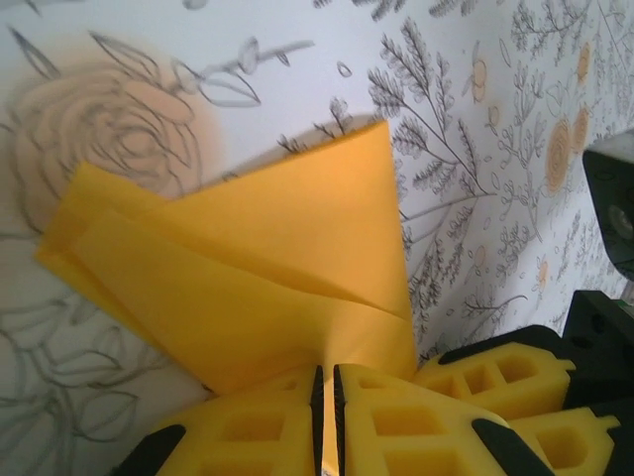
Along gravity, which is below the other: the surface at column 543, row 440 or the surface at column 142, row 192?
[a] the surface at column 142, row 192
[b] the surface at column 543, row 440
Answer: [a] the surface at column 142, row 192
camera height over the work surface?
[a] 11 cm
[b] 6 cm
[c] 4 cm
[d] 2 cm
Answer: [b] 6 cm
